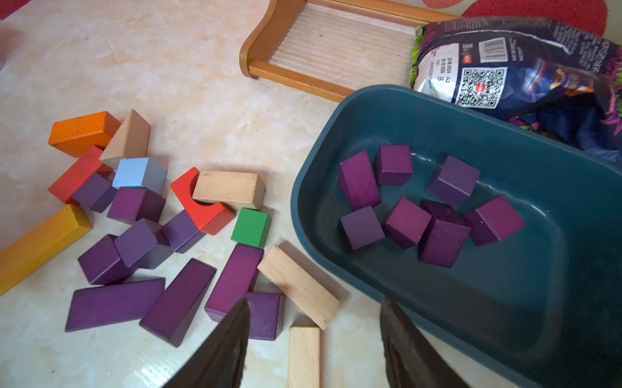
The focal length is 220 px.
To carry something from the purple cube at (493, 220) over to the green block at (251, 228), which direction in the camera image does the arm travel, left or right? Answer: left
Working left-to-right across the frame, which of the green block at (251, 228) and the purple cube at (493, 220) gets handled last, the green block at (251, 228) or the purple cube at (493, 220)? Answer: the purple cube
